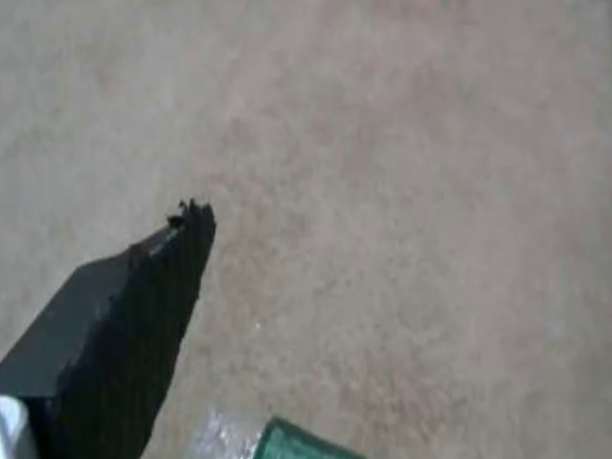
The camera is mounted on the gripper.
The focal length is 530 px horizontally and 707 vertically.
**Question:** From the camera's point of view, is the spot at x=108, y=132 more than 700 mm away?
**Answer:** No

**Question:** How far off is the spot at x=507, y=157 from whoever took this picture? A rough figure will do.
**Answer:** 488 mm

**Question:** For this image, determine the depth of the spot at x=529, y=422. A rough figure will do.
**Answer:** 332 mm

**Question:** checking depth order, the spot at x=529, y=70 or the spot at x=492, y=272 nearer the camera?
**Answer:** The spot at x=492, y=272

**Question:** Which is at less depth: the spot at x=445, y=444 or the spot at x=466, y=248?
**Answer:** The spot at x=445, y=444

